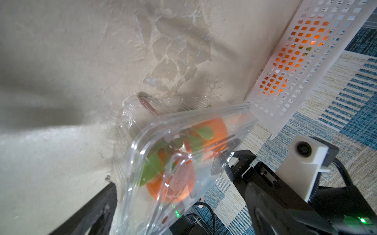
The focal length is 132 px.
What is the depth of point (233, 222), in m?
0.646
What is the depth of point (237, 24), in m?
0.165
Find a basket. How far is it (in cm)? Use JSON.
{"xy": [271, 117], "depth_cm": 30.4}
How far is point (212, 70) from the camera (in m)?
0.179
